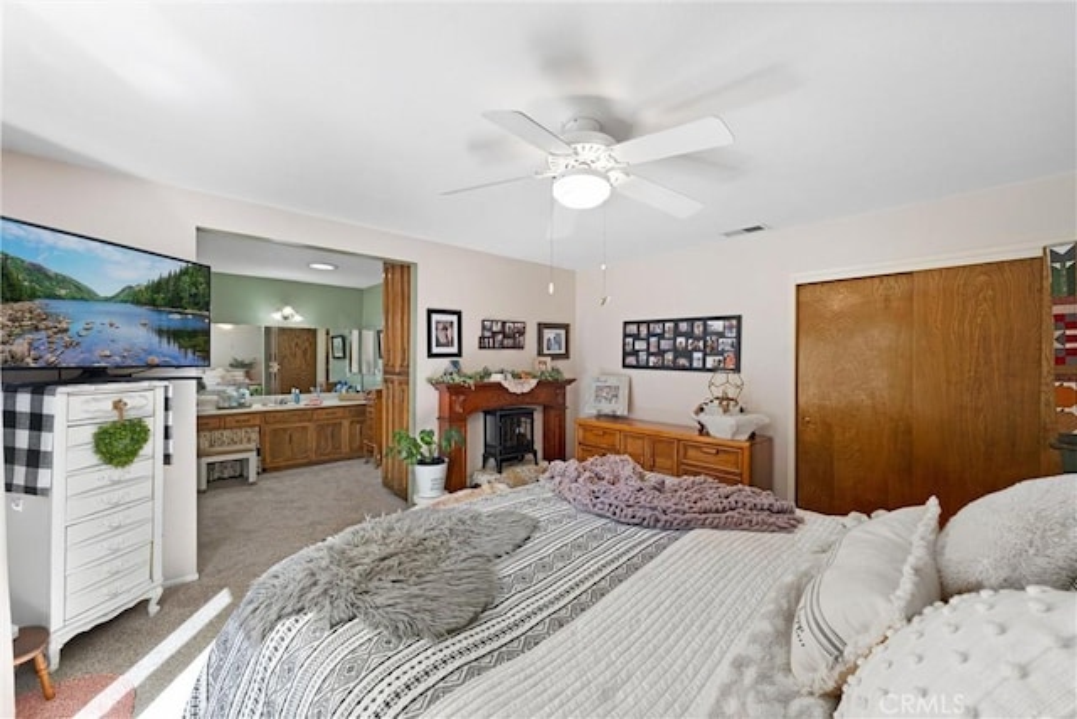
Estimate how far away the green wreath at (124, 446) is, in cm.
210.7
